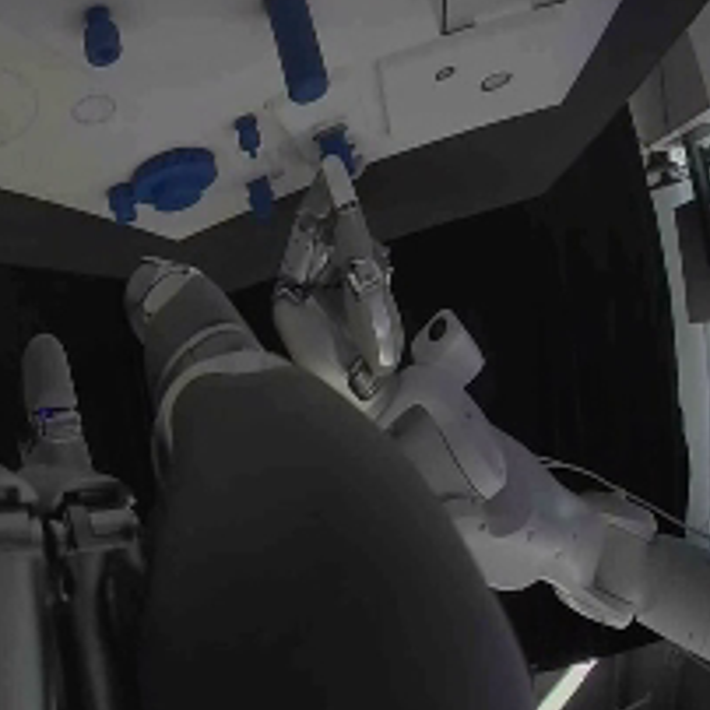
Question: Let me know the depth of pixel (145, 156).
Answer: 277 millimetres

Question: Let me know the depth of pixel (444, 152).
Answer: 467 millimetres

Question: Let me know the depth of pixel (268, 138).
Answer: 322 millimetres

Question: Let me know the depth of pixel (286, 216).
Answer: 515 millimetres

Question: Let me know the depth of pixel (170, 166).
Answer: 283 millimetres

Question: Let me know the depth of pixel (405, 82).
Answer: 292 millimetres

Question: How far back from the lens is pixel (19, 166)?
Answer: 219 millimetres

